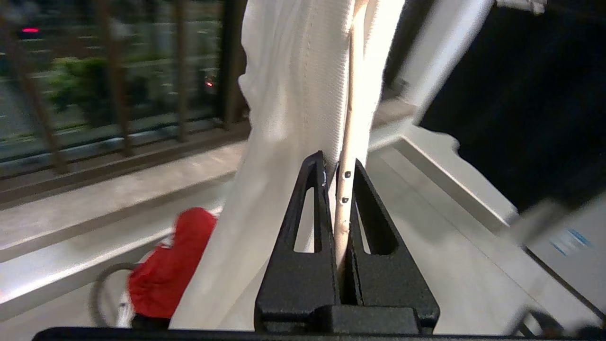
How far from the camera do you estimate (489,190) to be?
50.97 inches

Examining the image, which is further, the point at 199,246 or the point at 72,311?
the point at 72,311

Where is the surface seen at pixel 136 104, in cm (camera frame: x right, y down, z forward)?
(-37.5, -15.5, 69.6)

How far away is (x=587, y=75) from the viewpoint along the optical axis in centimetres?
52.1

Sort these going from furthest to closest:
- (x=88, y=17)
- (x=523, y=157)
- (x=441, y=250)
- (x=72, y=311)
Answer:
1. (x=441, y=250)
2. (x=72, y=311)
3. (x=523, y=157)
4. (x=88, y=17)

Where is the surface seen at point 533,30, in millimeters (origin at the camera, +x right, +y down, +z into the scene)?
(423, -260, 551)

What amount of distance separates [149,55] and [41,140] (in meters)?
0.27

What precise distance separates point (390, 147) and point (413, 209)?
1.189 ft

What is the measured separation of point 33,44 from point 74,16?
0.259 ft

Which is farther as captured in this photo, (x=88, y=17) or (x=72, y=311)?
(x=72, y=311)

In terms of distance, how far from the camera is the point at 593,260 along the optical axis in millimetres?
1111

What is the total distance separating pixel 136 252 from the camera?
85.7 centimetres

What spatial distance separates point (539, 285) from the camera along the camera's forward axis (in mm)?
1199

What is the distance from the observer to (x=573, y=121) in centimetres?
54.5

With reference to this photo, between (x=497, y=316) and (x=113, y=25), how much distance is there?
137.8 centimetres

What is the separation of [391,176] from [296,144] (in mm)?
1341

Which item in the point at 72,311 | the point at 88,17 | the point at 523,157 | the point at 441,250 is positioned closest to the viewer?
the point at 88,17

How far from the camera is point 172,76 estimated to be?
2.282 feet

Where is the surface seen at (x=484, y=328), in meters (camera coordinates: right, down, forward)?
(0.621, 0.526, 1.023)

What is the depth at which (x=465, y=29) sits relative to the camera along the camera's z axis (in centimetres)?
111.1

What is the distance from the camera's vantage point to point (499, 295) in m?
1.12

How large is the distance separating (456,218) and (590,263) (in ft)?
1.54
